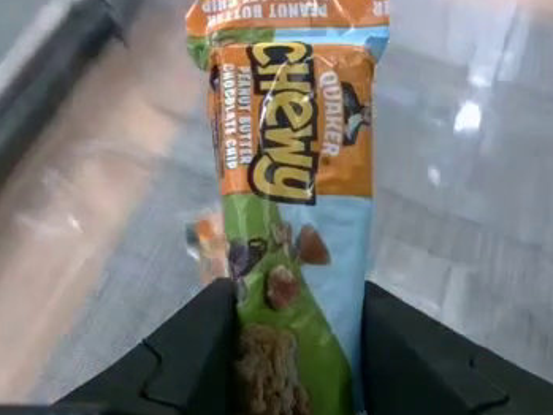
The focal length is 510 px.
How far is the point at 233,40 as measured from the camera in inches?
4.04

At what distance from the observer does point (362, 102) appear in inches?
3.87

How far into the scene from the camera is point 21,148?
227 millimetres

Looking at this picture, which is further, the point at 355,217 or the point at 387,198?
the point at 387,198

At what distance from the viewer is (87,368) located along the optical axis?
18.3cm

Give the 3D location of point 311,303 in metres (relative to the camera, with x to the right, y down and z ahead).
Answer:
(0.006, 0.017, 0.089)

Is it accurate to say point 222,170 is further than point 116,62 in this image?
No

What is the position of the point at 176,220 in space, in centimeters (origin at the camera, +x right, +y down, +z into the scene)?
(-4.2, 0.6, 21.3)

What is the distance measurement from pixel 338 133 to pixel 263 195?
0.018m

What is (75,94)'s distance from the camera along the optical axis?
245 millimetres

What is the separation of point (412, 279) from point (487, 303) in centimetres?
3.0

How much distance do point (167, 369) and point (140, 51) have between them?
0.225 meters

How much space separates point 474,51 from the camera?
0.888 ft

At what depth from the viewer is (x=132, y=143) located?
9.15 inches

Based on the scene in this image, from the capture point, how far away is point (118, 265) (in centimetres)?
20.2

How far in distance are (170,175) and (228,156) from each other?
13.3 cm

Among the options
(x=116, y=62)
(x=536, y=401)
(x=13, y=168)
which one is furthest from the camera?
(x=116, y=62)

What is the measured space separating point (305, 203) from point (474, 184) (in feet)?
0.527

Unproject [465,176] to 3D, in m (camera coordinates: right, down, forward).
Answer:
(0.084, -0.014, 0.233)

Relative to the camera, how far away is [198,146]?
0.233 m

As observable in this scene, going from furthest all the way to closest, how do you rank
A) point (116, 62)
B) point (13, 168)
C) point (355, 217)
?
point (116, 62), point (13, 168), point (355, 217)

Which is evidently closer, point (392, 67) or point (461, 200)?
point (461, 200)

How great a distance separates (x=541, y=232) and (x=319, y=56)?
16.6cm
